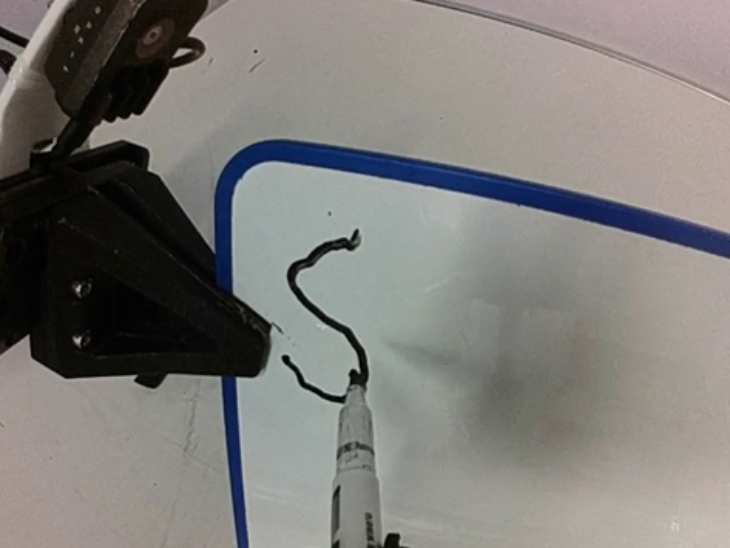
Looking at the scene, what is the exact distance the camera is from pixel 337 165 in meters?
0.140

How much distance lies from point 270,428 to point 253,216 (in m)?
0.079

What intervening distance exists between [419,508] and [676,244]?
0.402 ft

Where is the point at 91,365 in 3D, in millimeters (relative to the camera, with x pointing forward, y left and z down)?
(163, 93, 30)

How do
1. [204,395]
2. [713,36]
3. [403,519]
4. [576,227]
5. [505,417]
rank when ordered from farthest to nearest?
[713,36] → [204,395] → [403,519] → [505,417] → [576,227]

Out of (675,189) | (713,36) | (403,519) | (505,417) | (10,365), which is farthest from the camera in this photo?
(713,36)

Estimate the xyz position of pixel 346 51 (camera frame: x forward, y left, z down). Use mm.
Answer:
(514, 18, -228)

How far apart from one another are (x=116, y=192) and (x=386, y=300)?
10.0 cm

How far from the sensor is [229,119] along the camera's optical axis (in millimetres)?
469

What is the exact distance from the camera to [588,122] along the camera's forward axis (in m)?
0.423

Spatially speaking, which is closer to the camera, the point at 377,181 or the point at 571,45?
the point at 377,181

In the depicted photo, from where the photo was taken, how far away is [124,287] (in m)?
0.166

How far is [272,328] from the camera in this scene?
0.548 ft

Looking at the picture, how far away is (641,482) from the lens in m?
0.141

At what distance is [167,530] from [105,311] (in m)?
0.172

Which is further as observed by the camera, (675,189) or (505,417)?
(675,189)

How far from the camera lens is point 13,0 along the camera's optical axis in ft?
1.325

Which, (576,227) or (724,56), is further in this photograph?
(724,56)

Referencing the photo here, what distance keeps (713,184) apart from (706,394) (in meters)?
0.334

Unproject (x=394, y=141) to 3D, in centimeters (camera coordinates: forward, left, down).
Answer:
(42.8, -2.4, -10.9)

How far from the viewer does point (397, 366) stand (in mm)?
157

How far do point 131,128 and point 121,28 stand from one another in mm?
401

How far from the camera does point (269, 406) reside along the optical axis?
0.594 feet
